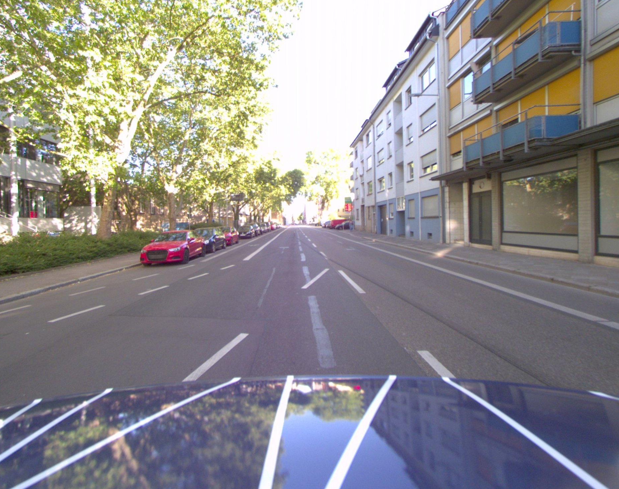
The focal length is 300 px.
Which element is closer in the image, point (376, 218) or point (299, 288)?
point (299, 288)

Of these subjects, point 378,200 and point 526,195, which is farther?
point 378,200

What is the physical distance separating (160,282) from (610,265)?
1289 centimetres

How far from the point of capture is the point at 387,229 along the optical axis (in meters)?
30.6

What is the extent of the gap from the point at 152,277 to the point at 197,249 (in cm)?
393

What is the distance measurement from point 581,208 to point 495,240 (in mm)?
4085

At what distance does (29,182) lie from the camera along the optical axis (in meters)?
23.0

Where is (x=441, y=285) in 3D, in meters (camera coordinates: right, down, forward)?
(3.32, 1.02, 8.01)

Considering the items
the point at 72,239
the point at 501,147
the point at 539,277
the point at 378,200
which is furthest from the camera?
the point at 378,200

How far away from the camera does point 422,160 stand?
68.1 feet

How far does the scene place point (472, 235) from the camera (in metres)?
15.5

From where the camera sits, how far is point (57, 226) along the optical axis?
25777mm

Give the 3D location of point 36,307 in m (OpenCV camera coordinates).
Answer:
(-6.29, 1.44, 6.66)

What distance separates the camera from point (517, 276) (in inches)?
361

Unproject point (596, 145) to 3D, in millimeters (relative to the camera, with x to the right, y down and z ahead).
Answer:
(8143, -2844, 8995)

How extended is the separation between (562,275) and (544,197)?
20.2 feet

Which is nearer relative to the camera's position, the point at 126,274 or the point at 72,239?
the point at 126,274

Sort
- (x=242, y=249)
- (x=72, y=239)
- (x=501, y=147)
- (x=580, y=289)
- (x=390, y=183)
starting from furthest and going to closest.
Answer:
(x=390, y=183) > (x=242, y=249) > (x=72, y=239) > (x=501, y=147) > (x=580, y=289)

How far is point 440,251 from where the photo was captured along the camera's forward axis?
15.2m

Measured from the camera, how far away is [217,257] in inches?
601

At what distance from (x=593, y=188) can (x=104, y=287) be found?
14592 mm

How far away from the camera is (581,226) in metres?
9.68

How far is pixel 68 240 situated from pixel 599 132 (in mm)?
18547
